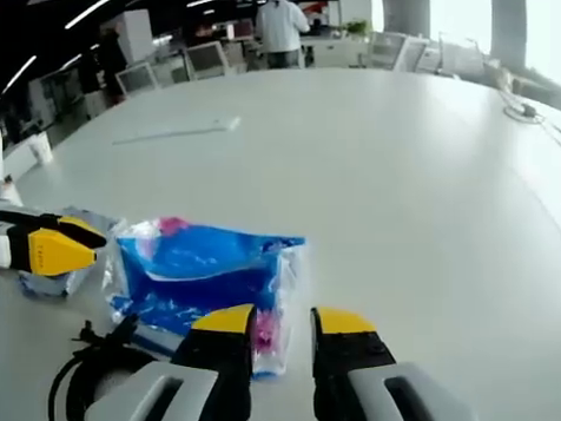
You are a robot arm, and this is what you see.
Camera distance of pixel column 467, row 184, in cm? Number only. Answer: 22.8
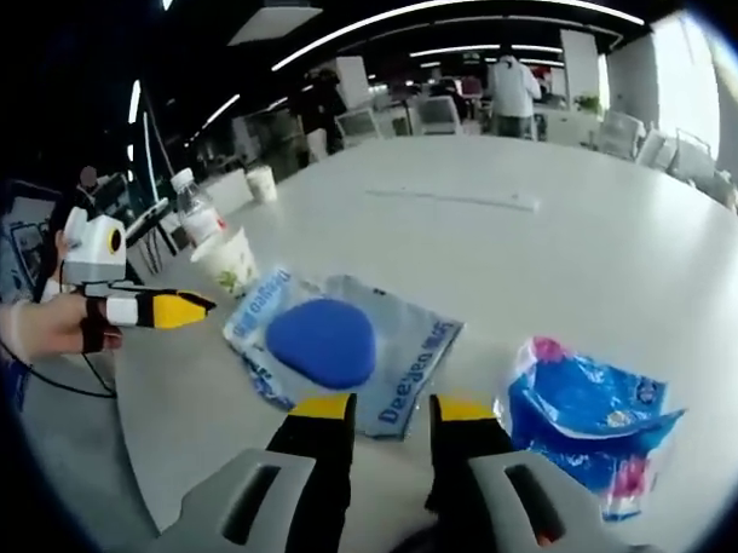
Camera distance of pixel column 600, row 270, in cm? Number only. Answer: 19.0
